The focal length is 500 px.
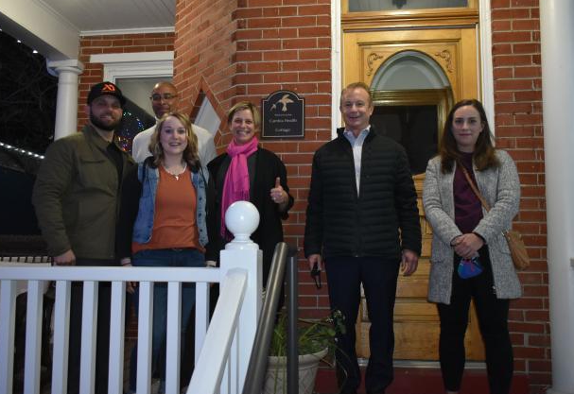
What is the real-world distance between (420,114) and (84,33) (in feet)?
12.3

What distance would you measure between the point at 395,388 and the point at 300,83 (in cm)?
192

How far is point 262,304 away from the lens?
1433mm

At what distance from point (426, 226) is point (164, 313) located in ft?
5.75

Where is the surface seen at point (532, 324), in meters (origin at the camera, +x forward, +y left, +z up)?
(2.88, -1.41, -0.73)

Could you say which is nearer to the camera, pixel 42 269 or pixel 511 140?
pixel 42 269

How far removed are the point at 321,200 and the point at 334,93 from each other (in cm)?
92

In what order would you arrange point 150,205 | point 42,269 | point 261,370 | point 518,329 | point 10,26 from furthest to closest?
point 10,26, point 518,329, point 150,205, point 42,269, point 261,370

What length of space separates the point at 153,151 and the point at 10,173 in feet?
16.5

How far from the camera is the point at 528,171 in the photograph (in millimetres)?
2930

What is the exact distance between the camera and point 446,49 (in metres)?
3.22

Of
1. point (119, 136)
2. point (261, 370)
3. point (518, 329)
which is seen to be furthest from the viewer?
point (119, 136)

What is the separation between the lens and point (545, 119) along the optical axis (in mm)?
2792

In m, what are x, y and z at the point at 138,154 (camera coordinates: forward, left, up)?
(2.95, 0.87, 0.25)

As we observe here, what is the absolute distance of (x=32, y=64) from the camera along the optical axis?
257 inches

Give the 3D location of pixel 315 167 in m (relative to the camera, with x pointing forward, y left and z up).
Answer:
(2.53, -0.14, 0.15)

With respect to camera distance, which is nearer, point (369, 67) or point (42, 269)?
point (42, 269)

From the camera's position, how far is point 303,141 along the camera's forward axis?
311 centimetres

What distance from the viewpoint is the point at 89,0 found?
4.60 m

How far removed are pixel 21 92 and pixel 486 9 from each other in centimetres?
580

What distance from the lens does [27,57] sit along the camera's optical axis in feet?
21.1

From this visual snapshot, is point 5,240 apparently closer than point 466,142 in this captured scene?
No

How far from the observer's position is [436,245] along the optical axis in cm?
228
